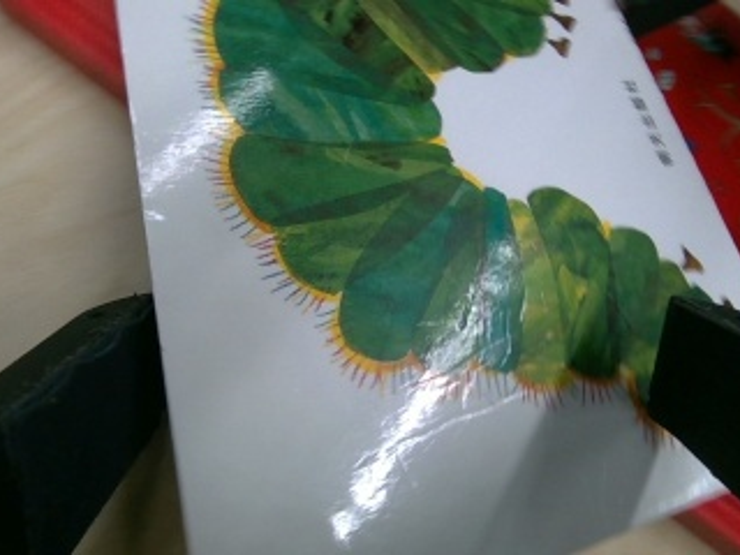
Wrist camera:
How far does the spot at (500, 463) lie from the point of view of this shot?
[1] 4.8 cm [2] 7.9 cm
2

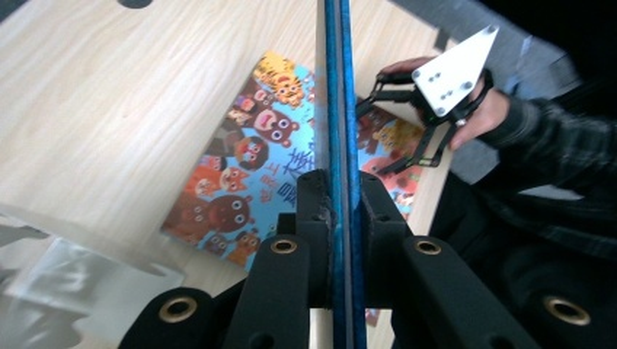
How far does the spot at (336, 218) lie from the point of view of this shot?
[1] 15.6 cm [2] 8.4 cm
2

